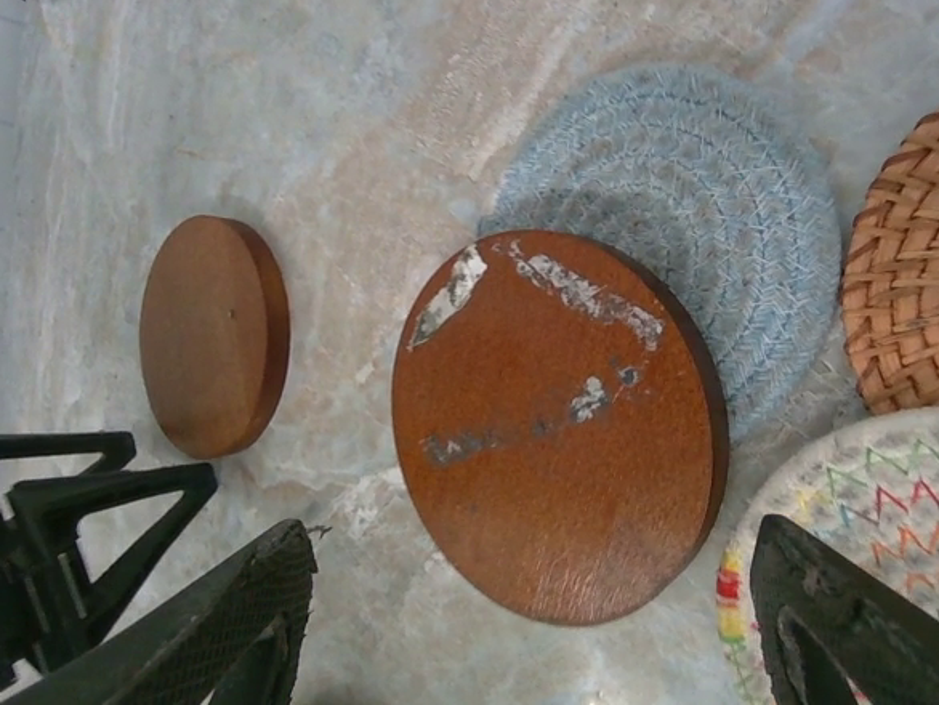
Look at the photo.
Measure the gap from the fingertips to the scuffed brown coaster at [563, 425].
0.072 meters
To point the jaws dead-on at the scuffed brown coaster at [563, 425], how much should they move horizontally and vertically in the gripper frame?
right by 0.009 meters, then down by 0.025 meters
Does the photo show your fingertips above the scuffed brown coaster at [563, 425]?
no
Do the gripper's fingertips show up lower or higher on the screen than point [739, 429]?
lower
